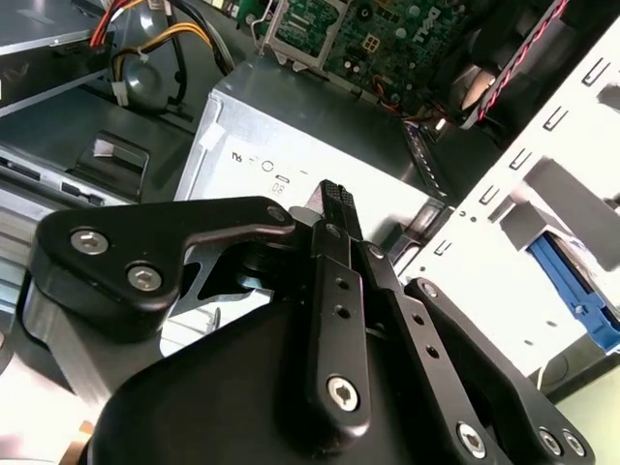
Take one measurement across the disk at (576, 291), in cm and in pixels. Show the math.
Actual span ≈ 2.5 cm
Endpoints: (564, 300), (591, 281)
Span in the image = sqrt((591 - 564)^2 + (300 - 281)^2) = 33 px
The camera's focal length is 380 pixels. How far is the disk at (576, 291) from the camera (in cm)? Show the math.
Distance from the camera = focal length * actual span / span in the image = 380 * 2.5 / 33 = 28.8 cm
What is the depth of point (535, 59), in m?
0.168
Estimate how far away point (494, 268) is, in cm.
43.5
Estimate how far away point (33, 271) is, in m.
0.070
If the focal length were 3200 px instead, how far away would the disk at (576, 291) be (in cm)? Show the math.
Distance from the camera = focal length * actual span / span in the image = 3200 * 2.5 / 33 = 242.4 cm
